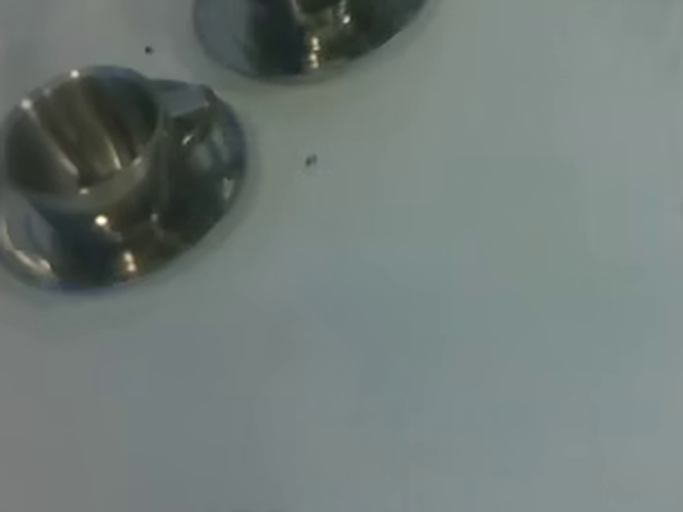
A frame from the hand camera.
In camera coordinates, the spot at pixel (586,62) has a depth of 50.8 cm.
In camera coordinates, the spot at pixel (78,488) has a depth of 44.5 cm.
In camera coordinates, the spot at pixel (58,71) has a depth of 57.4 cm.
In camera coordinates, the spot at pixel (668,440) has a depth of 40.5 cm.
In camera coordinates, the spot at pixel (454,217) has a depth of 47.7 cm.
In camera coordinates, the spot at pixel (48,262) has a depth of 49.5 cm.
